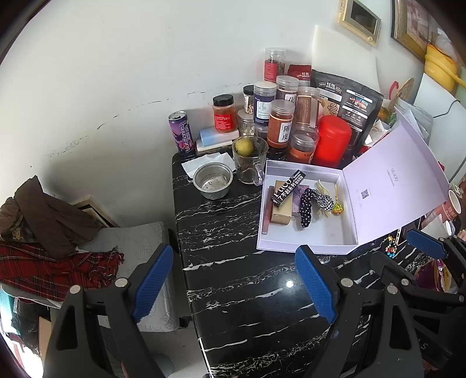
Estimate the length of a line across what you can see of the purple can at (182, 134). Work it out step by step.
Real size ≈ 5.5 cm
Edge pixels: (173, 137), (191, 133)
Size in the image = √((191 - 173)² + (137 - 133)²) = 18 px
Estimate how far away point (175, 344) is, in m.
0.760
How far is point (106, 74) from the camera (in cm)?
31.0
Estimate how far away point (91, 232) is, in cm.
59.9
